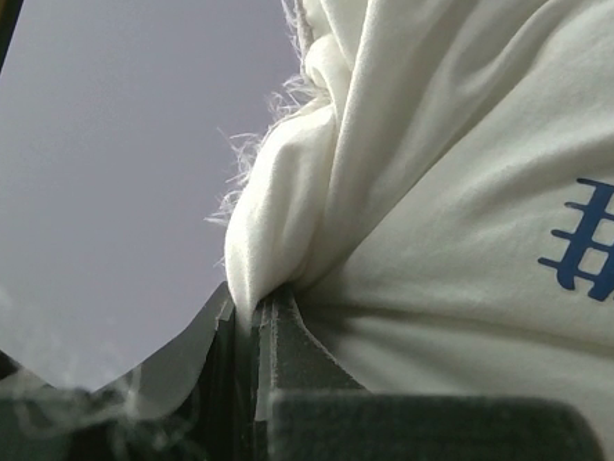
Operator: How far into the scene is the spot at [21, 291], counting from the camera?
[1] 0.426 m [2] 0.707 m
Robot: 2
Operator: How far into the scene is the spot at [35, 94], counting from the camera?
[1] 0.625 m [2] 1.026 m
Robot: 1
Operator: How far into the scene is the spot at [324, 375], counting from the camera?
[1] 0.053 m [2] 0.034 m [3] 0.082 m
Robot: 3
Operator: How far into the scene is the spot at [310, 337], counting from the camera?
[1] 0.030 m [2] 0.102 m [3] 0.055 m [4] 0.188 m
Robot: 2
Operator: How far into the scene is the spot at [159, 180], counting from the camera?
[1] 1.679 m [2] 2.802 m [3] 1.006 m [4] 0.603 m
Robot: 4
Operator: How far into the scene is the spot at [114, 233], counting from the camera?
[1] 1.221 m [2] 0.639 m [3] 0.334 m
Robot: 2
